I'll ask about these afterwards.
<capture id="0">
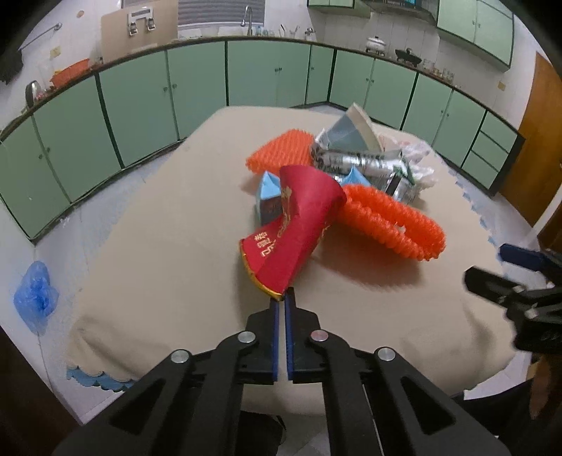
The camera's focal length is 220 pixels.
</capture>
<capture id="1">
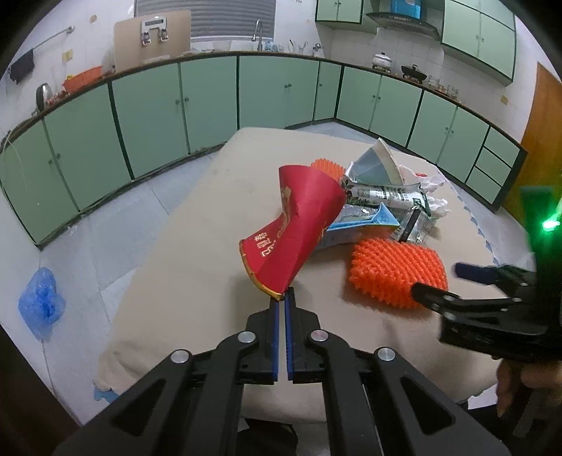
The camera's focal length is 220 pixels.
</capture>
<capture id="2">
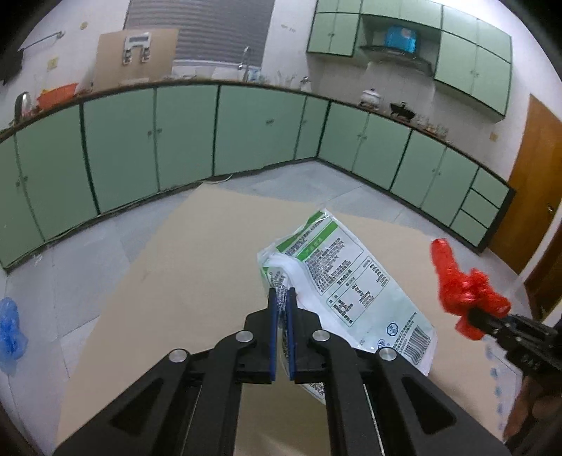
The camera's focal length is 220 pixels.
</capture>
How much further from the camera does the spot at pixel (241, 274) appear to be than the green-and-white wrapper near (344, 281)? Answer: 12.8 centimeters.
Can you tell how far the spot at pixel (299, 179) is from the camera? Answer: 186.3 centimeters.
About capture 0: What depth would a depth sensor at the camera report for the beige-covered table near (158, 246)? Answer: 19.9 centimeters.
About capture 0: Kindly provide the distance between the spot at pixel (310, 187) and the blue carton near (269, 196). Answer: 6.6 centimeters.
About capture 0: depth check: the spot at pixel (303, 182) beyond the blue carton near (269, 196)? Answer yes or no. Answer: No.
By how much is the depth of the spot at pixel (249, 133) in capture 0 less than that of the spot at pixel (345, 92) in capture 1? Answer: 157.2 centimeters.
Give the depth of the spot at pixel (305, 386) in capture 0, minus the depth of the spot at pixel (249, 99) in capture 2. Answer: -118.4 centimeters.
